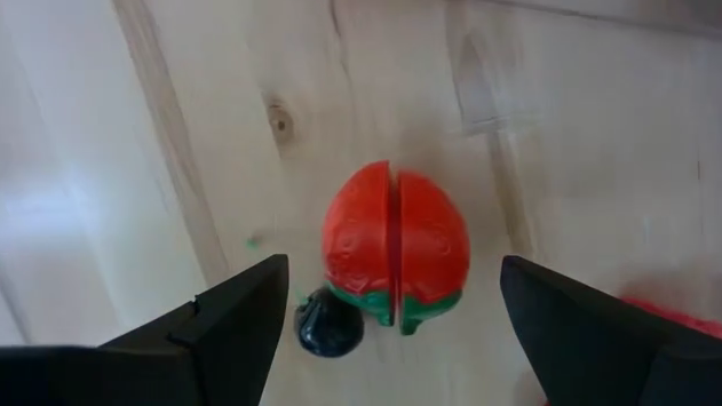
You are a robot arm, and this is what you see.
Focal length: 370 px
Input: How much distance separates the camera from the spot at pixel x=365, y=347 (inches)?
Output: about 5.7 in
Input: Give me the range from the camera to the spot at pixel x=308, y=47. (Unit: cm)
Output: about 12.8 cm
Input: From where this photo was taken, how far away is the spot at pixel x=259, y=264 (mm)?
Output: about 96 mm
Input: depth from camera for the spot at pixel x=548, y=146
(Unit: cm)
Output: about 12.4 cm
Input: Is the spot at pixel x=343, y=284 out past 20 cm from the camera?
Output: no
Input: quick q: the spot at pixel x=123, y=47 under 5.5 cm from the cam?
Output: no
